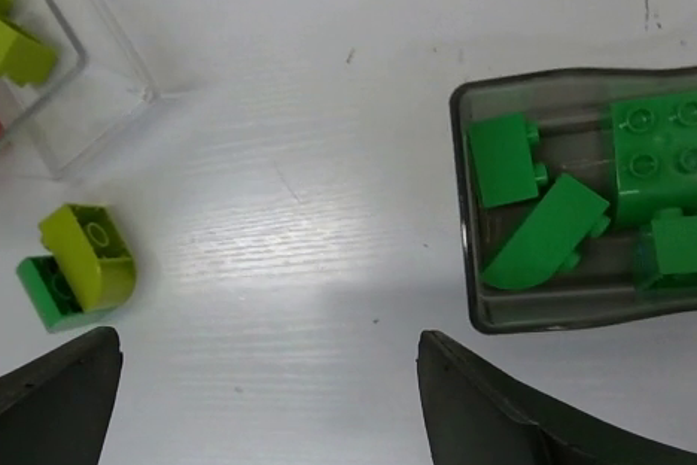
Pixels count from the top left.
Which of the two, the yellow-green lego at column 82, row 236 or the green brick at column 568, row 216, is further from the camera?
The yellow-green lego
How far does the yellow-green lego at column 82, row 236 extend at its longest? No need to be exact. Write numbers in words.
Five centimetres
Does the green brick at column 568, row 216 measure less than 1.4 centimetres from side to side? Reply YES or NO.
NO
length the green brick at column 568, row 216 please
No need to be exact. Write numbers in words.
Four centimetres
